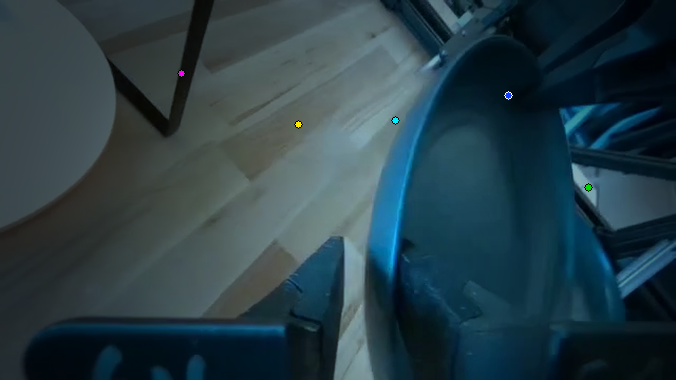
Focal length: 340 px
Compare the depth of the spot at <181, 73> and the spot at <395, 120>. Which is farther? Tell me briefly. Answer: I think the spot at <395, 120>.
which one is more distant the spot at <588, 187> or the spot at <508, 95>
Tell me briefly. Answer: The spot at <588, 187> is more distant.
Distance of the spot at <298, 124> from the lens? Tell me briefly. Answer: That's 32.0 cm.
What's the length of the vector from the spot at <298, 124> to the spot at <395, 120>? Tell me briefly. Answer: Roughly 13.7 cm.
